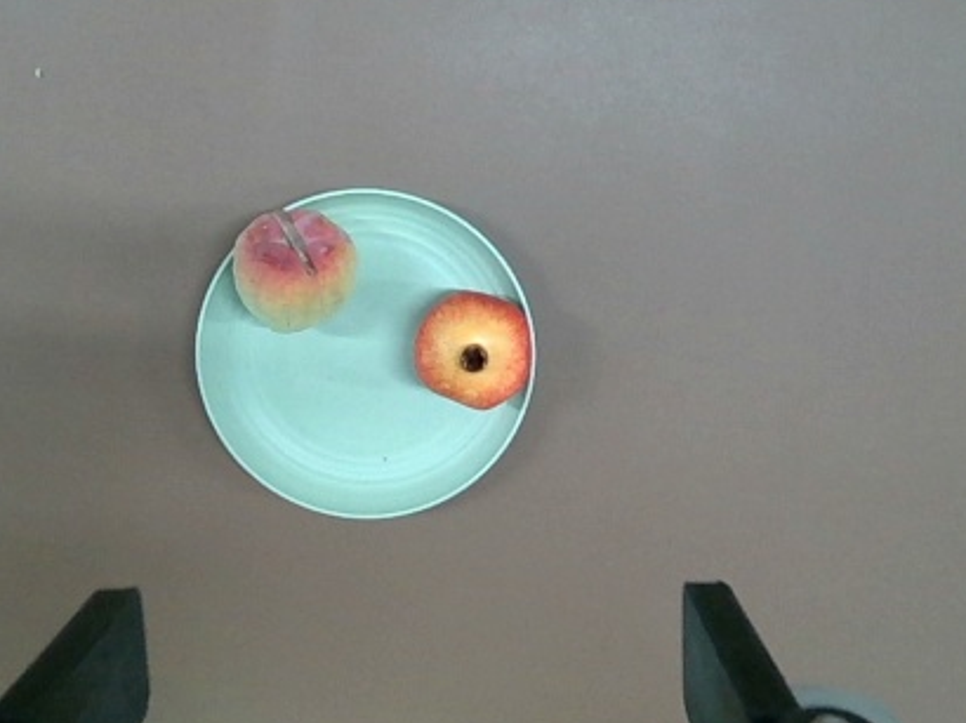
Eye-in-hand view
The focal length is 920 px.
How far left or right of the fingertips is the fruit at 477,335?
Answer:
right by 0.016 m
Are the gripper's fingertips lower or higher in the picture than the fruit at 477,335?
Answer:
lower
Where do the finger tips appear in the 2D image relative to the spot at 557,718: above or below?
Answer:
above
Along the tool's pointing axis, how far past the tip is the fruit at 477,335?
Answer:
about 0.402 m
